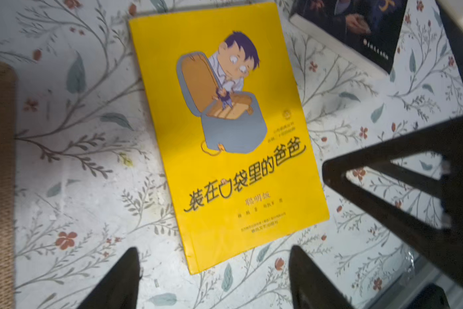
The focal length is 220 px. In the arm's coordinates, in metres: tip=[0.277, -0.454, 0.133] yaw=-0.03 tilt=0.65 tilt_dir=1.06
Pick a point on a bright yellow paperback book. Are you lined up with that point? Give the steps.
Bright yellow paperback book: pixel (229, 119)
Going straight down, the gripper lands at: (173, 205)
Gap right in the picture ≈ 0.051 m
Gap up in the picture ≈ 0.072 m
Picture right, in the arm's axes = (cos(yaw), sin(yaw)) = (cos(-0.03), sin(-0.03)) = (1.000, -0.030)
Picture up, in the arm's axes = (-sin(yaw), cos(yaw)) = (0.030, 1.000)
Move = gap right · picture right + gap up · picture up = 0.051 · (1.000, -0.030) + 0.072 · (0.030, 1.000) = (0.053, 0.070) m
Target = tip + move = (0.277, -0.454) + (0.053, 0.070) = (0.330, -0.384) m
Length of the move = √(0.053² + 0.070²) = 0.088 m
Lined up (within 0.02 m)? 0.088 ≥ 0.02, so no
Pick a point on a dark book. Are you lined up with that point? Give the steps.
Dark book: pixel (350, 2)
Going straight down, the gripper lands at: (173, 205)
Gap right in the picture ≈ 0.203 m
Gap up in the picture ≈ 0.206 m
Picture right, in the arm's axes = (cos(yaw), sin(yaw)) = (cos(-0.03), sin(-0.03)) = (1.000, -0.030)
Picture up, in the arm's axes = (-sin(yaw), cos(yaw)) = (0.030, 1.000)
Move = gap right · picture right + gap up · picture up = 0.203 · (1.000, -0.030) + 0.206 · (0.030, 1.000) = (0.209, 0.200) m
Target = tip + move = (0.277, -0.454) + (0.209, 0.200) = (0.486, -0.254) m
Length of the move = √(0.209² + 0.200²) = 0.289 m
Lined up (within 0.02 m)? 0.289 ≥ 0.02, so no
